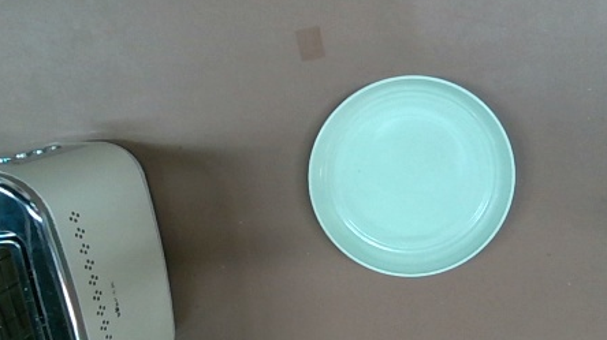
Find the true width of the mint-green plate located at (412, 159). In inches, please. 7.8 in.
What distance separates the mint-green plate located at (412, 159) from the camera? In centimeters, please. 52.3 cm.
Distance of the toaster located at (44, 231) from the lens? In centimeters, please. 37.5 cm.
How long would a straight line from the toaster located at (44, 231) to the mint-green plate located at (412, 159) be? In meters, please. 0.321 m.
